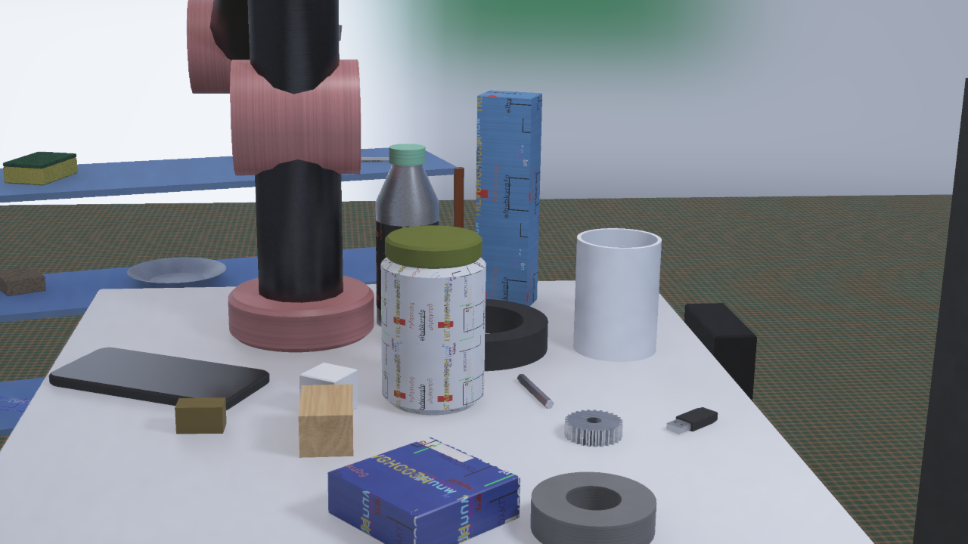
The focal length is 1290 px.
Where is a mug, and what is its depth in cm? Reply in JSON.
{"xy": [616, 294], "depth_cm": 100.2}
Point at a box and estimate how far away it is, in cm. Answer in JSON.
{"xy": [509, 192], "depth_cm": 112.1}
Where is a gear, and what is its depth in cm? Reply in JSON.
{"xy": [593, 428], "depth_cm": 85.6}
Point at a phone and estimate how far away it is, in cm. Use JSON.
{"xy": [158, 377], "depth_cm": 94.6}
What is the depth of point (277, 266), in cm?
103.4
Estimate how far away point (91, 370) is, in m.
0.96
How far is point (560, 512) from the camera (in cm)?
71.7
